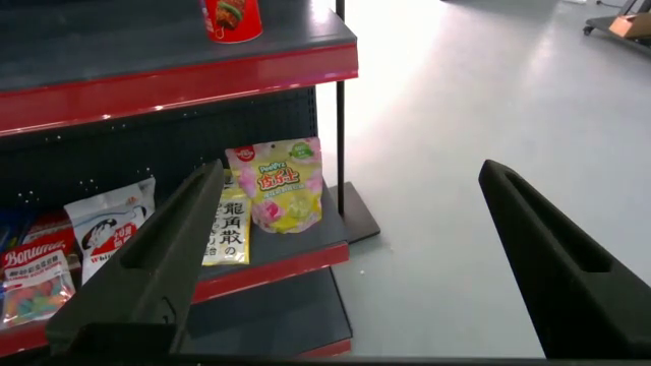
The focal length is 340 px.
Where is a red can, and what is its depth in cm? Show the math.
Pixel: (231, 15)
Endpoints: (204, 21), (260, 21)
Span in the image = 260 − 204 = 56 px
True span ≈ 6.2 cm
Distance from the camera = focal length × true span ÷ span in the image = 340 × 6.2 ÷ 56 = 37.6 cm
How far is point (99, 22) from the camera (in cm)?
45.5
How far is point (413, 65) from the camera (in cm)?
228.6
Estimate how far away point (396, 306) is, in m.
1.121
